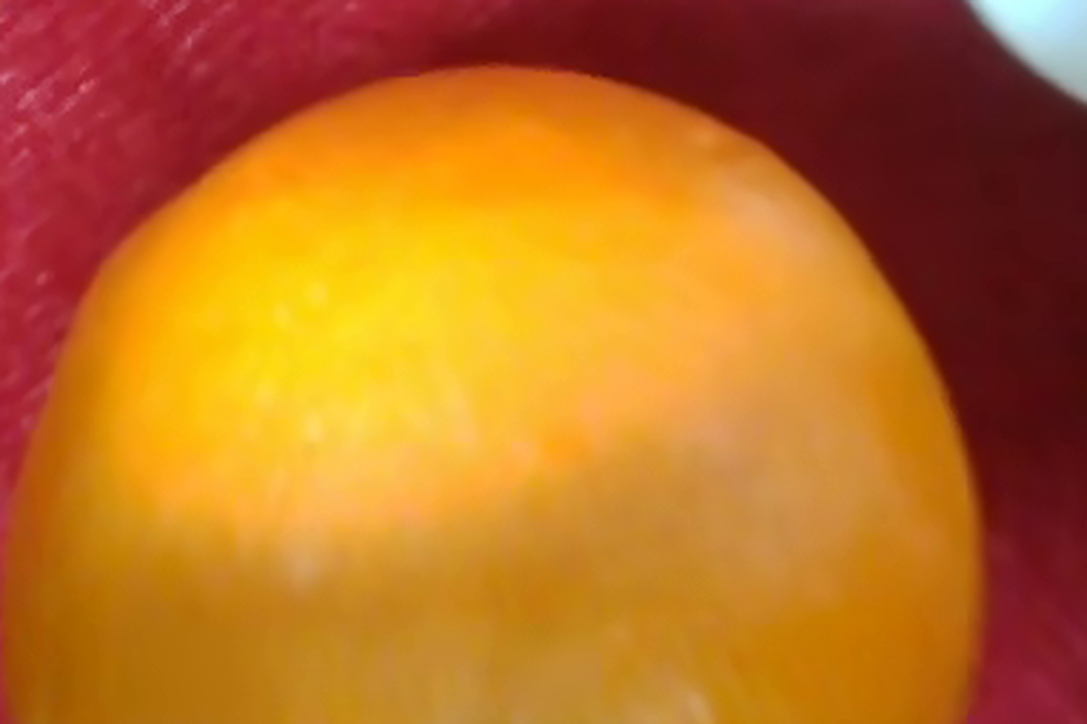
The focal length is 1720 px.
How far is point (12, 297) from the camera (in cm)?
17.1
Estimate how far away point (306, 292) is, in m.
0.11
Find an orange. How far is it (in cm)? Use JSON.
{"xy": [497, 514], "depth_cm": 10.8}
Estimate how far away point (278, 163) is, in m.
0.13
